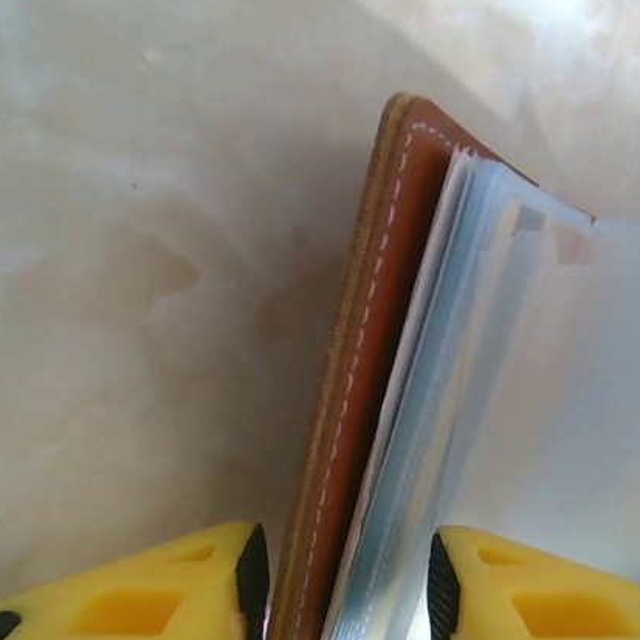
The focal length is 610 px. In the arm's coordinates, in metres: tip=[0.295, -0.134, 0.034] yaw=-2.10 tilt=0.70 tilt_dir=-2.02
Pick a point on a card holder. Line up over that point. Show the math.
Card holder: pixel (358, 386)
Where the gripper would land: (348, 553)
Offset right in the image ≈ 0.000 m
Offset up in the image ≈ 0.029 m
Image right, in the arm's axes = (cos(yaw), sin(yaw)) = (cos(-2.10), sin(-2.10)) = (-0.505, -0.863)
Image up, in the arm's axes = (-sin(yaw), cos(yaw)) = (0.863, -0.505)
Move = offset right × image right + offset up × image up = 0.000 × (-0.505, -0.863) + 0.029 × (0.863, -0.505) = (0.025, -0.015) m
Goal = tip + move = (0.295, -0.134) + (0.025, -0.015) = (0.320, -0.149) m
Length of the move = √(0.025² + (-0.015)²) = 0.029 m
Lined up already (within 0.02 m)? 0.029 ≥ 0.02, so no
